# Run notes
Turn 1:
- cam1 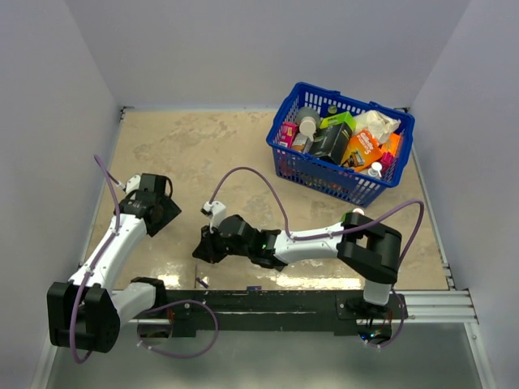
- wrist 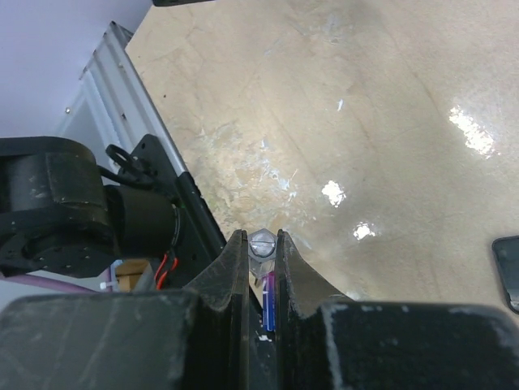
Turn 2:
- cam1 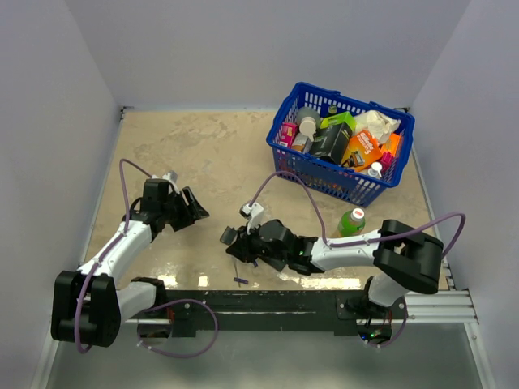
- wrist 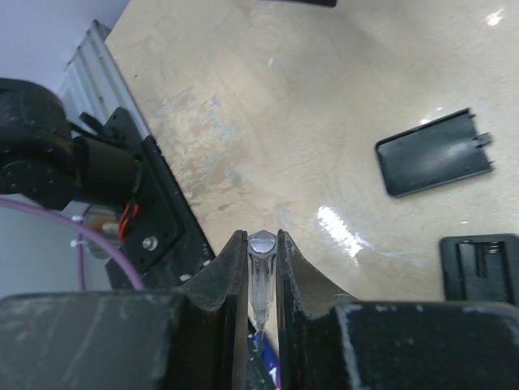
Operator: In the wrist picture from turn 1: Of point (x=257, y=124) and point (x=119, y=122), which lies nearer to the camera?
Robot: point (x=257, y=124)
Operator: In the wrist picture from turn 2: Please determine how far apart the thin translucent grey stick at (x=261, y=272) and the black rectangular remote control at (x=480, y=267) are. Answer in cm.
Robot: 11.7
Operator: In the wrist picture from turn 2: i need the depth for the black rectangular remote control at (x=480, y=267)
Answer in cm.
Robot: 16.3
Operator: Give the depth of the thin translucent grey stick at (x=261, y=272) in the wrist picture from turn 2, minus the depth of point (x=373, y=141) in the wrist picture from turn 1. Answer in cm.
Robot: -8.0
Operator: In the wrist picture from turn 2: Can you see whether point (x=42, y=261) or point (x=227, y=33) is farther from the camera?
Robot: point (x=42, y=261)
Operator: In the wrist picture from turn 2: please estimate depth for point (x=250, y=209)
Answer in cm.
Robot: 26.1
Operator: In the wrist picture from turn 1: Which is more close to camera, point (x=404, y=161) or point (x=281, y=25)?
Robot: point (x=404, y=161)
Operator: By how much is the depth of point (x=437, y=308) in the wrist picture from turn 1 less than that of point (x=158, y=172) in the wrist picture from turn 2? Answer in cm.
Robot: 29.6
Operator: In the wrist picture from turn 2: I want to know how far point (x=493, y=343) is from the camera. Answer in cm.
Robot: 3.1
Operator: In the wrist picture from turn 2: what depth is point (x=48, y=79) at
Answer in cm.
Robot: 50.3
